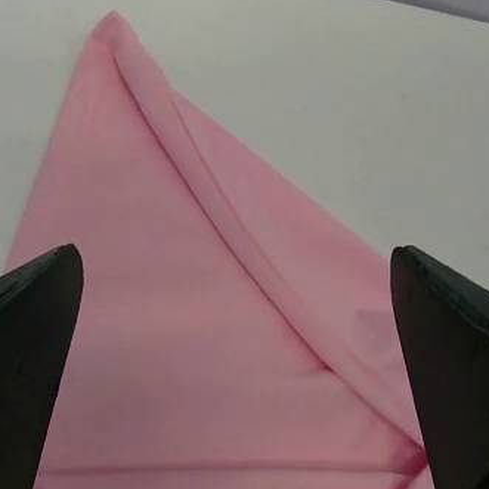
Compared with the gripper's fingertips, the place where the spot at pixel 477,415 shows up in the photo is lower.
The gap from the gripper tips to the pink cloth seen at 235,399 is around 0.202 m.
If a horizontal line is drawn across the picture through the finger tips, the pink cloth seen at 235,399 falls below it.
